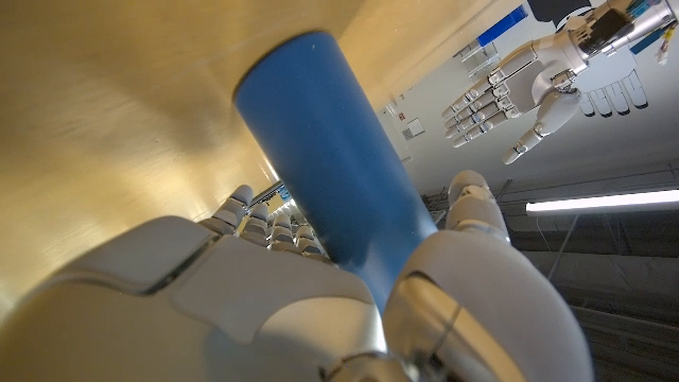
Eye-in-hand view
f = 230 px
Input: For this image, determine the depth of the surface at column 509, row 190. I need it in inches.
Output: Approximately 177.8 inches
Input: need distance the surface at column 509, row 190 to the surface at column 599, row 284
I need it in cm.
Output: Approximately 244.9 centimeters
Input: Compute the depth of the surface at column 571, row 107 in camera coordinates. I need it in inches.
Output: Approximately 14.1 inches
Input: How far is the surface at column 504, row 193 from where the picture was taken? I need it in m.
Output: Approximately 4.542 meters
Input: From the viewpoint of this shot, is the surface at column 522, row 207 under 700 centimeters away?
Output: Yes
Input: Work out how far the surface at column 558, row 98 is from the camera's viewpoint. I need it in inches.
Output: Approximately 14.0 inches
